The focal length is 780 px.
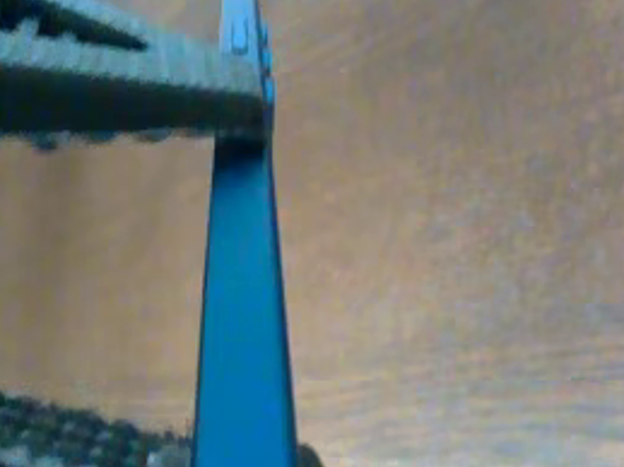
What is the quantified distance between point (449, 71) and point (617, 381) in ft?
0.443

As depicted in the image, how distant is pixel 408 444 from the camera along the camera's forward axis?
32.2cm

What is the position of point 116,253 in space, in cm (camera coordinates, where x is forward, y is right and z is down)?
(56.5, -14.3, 1.5)

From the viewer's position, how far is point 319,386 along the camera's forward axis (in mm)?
370

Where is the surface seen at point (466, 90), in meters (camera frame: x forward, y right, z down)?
(0.310, 0.060, -0.057)

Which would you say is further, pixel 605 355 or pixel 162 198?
pixel 162 198

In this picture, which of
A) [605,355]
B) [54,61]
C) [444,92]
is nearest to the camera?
[54,61]

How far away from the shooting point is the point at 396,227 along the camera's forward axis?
33.6cm

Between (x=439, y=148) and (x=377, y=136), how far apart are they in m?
0.038

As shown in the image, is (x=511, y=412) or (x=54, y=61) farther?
(x=511, y=412)

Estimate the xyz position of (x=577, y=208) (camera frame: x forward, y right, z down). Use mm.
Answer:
(268, 88, -9)

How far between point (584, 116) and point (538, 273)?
0.056 metres

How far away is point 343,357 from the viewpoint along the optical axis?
1.172 feet

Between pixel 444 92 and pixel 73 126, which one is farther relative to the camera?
pixel 444 92

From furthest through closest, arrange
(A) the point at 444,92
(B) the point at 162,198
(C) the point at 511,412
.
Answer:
(B) the point at 162,198 → (A) the point at 444,92 → (C) the point at 511,412

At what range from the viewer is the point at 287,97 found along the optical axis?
0.406m

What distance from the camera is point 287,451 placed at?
74 millimetres

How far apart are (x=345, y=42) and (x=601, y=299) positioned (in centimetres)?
17.6

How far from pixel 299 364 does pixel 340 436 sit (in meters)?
0.043

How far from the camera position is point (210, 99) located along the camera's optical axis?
0.305 feet

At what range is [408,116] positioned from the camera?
0.335m

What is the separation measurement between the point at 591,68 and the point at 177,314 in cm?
30.2

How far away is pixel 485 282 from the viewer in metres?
0.296
